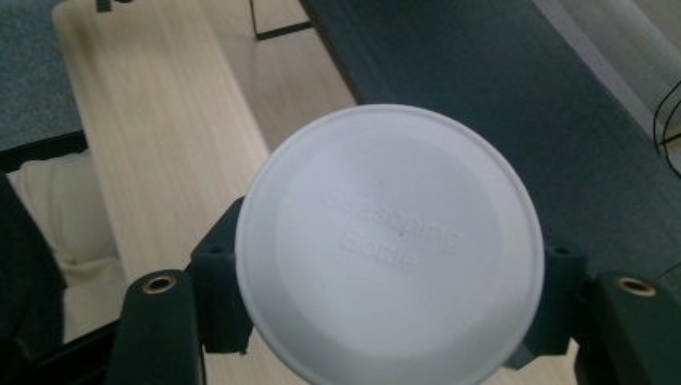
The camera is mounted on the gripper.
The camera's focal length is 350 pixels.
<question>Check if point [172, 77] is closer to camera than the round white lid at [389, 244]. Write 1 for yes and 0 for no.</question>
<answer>0</answer>
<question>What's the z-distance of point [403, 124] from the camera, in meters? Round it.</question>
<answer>~0.09 m</answer>
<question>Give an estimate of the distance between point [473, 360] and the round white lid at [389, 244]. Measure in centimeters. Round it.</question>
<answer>~3 cm</answer>
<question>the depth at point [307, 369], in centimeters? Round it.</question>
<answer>~7 cm</answer>
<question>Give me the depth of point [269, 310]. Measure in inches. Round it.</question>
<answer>~3 in</answer>
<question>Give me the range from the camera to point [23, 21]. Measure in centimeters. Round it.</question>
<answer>~116 cm</answer>
